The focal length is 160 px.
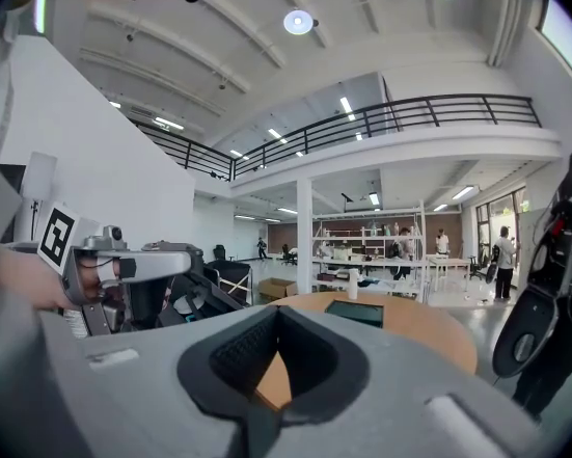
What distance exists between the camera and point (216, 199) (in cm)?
496.6

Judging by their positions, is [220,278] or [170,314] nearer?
[170,314]

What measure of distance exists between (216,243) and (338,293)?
15.584 ft

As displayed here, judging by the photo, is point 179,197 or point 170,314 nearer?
point 170,314

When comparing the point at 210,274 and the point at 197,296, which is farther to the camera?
the point at 210,274

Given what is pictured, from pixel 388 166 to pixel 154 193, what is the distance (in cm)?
343.5

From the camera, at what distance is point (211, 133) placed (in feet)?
17.090

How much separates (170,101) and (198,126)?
60.97 inches

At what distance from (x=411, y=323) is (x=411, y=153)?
8.251ft

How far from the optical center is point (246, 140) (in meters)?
6.389

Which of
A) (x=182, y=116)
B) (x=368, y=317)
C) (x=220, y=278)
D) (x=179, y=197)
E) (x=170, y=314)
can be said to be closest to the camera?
(x=368, y=317)

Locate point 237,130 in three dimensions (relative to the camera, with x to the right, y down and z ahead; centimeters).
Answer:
(-160.6, -329.1, 455.9)

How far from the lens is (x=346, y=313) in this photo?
0.606 metres

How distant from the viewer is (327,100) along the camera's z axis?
411.1cm

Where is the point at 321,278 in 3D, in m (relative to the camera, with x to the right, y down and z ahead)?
(0.675, 0.950, 2.888)

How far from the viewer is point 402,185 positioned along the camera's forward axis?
3.392m

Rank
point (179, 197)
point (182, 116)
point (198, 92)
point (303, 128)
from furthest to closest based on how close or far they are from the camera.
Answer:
1. point (182, 116)
2. point (198, 92)
3. point (303, 128)
4. point (179, 197)

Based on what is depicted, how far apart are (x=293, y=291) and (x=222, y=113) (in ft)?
20.685

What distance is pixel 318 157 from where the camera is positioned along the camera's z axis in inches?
107.17

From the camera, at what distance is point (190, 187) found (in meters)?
2.004

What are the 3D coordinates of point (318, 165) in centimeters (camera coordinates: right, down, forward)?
(60.9, -118.5, 279.0)

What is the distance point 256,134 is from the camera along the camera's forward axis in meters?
5.995

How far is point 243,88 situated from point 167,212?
4.888 meters
